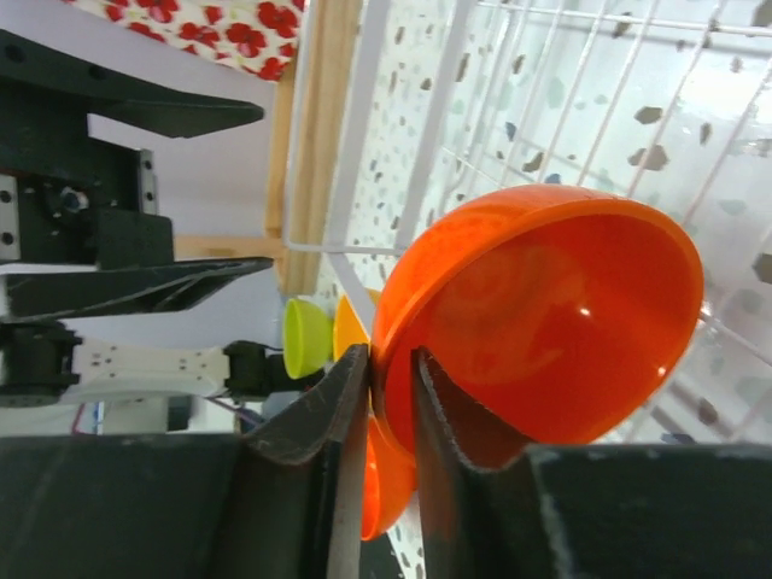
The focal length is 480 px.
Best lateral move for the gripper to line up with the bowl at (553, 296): right.
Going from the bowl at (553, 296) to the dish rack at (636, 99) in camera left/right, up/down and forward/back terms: 2.1in right, 3.8in up and 1.4in forward.
